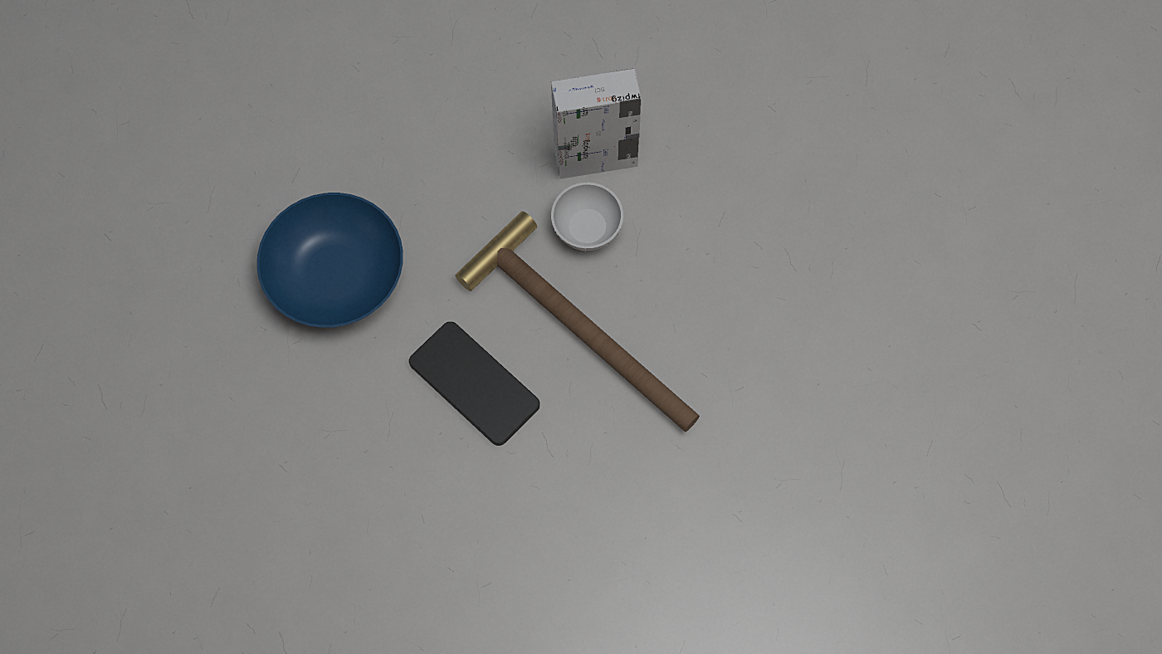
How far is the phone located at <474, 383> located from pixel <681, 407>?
0.8 ft

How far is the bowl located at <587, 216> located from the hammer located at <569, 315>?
0.4 ft

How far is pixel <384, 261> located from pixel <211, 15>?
1.3 ft

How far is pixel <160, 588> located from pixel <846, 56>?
3.4 ft

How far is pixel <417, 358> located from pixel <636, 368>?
0.8 ft

